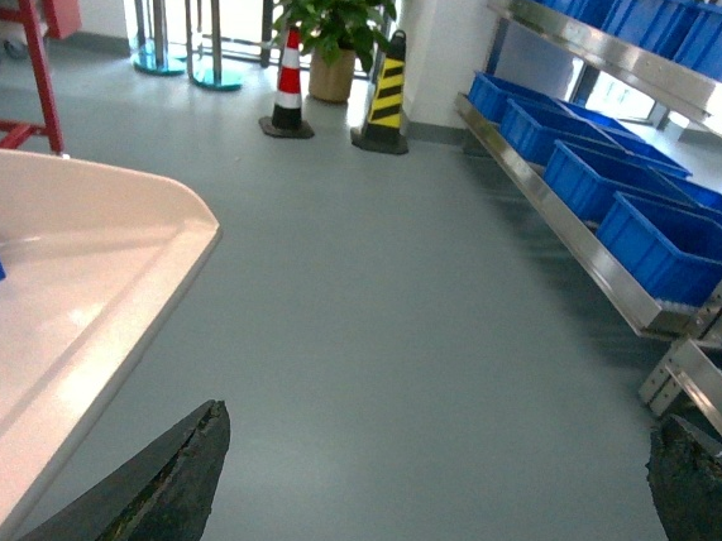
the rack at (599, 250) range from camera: 1.694 m
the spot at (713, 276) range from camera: 1.478 m
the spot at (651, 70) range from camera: 1.529 m
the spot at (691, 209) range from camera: 1.905 m
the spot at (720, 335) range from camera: 1.387 m
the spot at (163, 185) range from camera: 0.303 m
